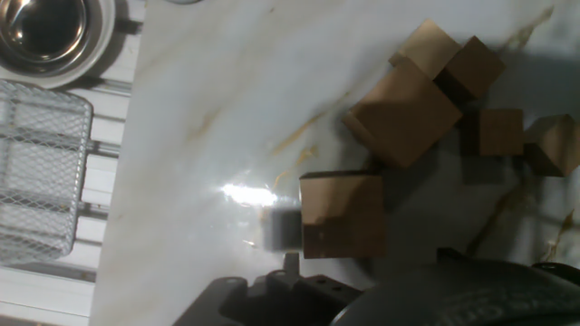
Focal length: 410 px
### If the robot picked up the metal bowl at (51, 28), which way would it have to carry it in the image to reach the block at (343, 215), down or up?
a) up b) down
b

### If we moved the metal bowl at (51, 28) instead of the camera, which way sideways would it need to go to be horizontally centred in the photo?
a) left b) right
b

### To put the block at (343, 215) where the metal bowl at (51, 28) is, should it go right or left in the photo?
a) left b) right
a

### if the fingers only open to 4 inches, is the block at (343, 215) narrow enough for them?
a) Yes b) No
a

